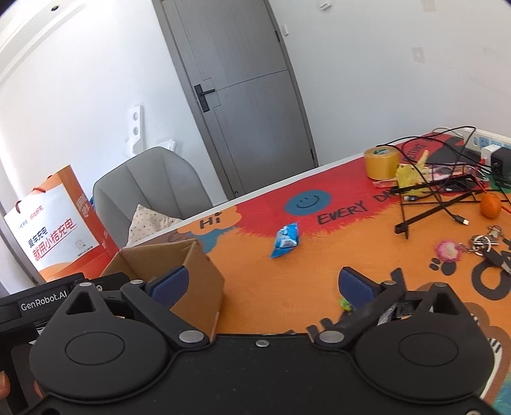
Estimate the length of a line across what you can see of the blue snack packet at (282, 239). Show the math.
Physical size ≈ 3.5 cm
Opposite edges: (277, 232), (290, 250)
Size in pixels = √((290 - 277)² + (250 - 232)²) = 22 px
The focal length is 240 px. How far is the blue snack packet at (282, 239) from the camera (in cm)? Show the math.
Distance from the camera = focal length × physical size / size in pixels = 240 × 3.5 / 22 = 38.2 cm
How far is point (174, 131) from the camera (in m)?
1.754
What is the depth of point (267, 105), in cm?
182.6
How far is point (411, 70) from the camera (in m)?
0.617
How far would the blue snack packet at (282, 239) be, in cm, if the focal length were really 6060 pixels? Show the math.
Distance from the camera = focal length × physical size / size in pixels = 6060 × 3.5 / 22 = 964.1 cm
